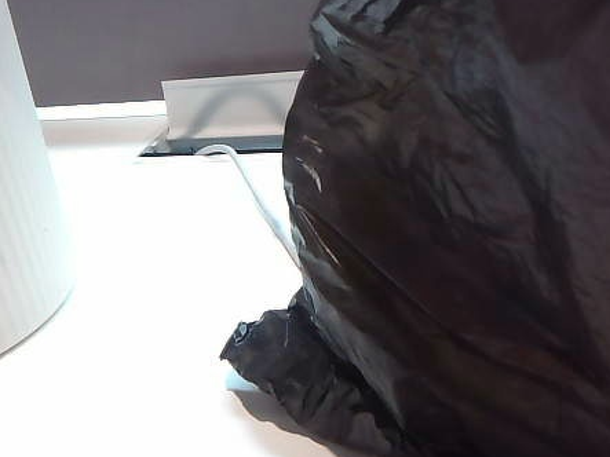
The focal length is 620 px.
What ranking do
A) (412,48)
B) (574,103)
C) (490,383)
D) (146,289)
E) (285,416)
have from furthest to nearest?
(146,289)
(285,416)
(490,383)
(412,48)
(574,103)

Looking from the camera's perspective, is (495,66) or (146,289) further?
(146,289)

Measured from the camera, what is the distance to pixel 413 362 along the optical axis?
0.697ft

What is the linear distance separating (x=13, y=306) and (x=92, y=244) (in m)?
0.132

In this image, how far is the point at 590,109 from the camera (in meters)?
0.121

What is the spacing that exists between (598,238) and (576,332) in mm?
39

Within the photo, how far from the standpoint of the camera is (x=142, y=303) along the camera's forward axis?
0.416 meters

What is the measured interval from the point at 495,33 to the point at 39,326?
1.187 ft

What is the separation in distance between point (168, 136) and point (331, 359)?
1.690 feet

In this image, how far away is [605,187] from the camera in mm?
128

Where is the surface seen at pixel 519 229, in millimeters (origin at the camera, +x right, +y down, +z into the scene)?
(56, 0, 168)

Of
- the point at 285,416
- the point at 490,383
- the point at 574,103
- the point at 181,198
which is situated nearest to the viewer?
the point at 574,103

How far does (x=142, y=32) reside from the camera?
732 millimetres

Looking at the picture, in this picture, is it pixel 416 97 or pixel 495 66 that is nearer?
pixel 495 66

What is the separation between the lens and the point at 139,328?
0.391 metres

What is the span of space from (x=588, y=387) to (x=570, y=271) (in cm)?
4.8

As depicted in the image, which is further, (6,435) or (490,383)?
(6,435)

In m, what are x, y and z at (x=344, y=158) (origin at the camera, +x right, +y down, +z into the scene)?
(0.014, -0.024, 0.218)

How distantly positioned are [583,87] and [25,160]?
0.335 meters

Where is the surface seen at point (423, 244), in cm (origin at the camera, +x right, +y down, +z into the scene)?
(3.7, 0.5, 20.1)

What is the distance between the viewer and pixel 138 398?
333 millimetres

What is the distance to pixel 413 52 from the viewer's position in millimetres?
168

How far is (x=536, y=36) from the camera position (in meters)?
0.122
